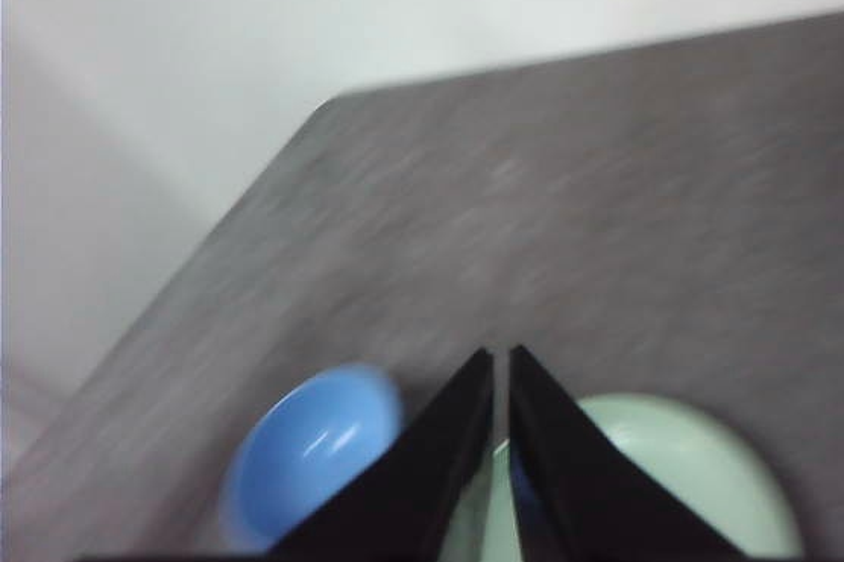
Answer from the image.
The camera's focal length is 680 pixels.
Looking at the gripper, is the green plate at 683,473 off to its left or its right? The answer is right.
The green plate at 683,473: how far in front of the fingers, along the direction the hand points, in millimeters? Close to 214 mm.
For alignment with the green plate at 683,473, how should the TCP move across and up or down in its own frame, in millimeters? Move 108 mm right and 219 mm down.
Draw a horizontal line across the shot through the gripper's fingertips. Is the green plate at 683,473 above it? No.
